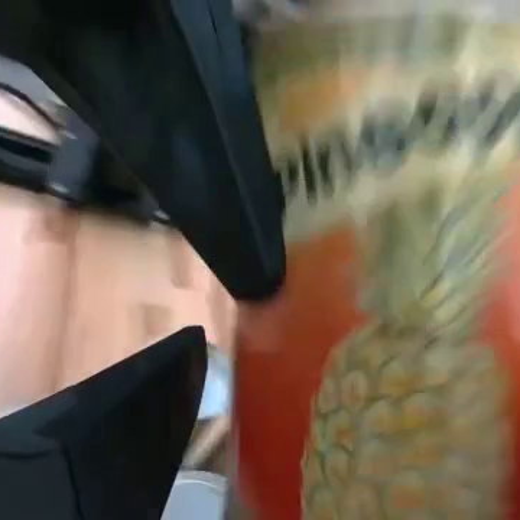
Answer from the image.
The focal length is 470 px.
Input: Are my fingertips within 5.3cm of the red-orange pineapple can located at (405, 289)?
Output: Yes
